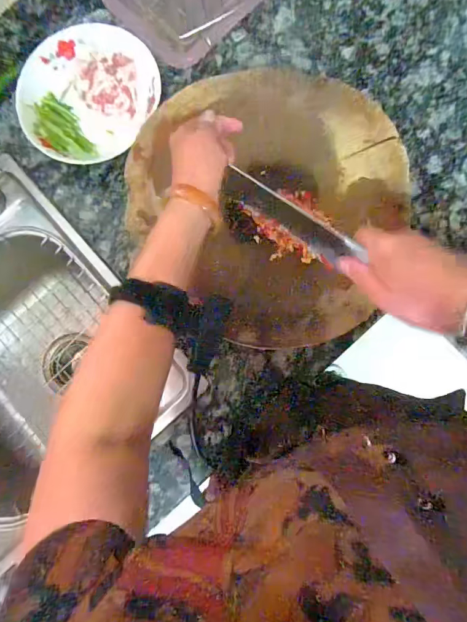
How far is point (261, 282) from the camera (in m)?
0.435
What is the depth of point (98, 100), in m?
0.509
